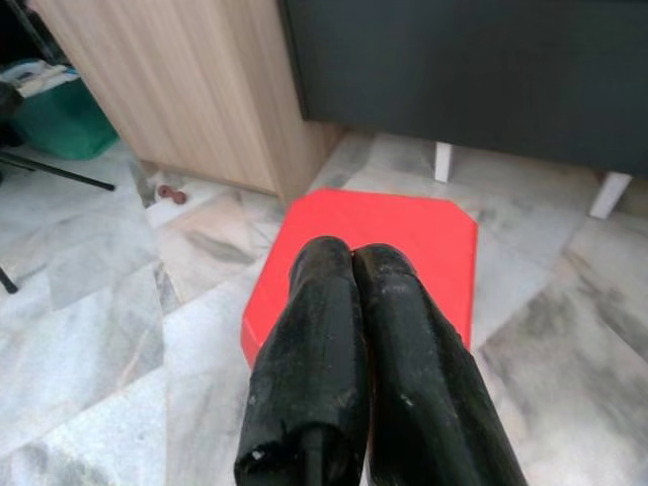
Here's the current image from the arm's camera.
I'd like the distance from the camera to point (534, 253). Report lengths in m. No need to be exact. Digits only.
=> 1.00
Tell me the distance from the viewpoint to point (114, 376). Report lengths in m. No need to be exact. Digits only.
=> 0.97
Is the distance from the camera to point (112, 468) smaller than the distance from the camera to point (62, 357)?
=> Yes
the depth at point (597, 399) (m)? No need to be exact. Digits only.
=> 0.78
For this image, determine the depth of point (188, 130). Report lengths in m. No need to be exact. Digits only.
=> 1.09
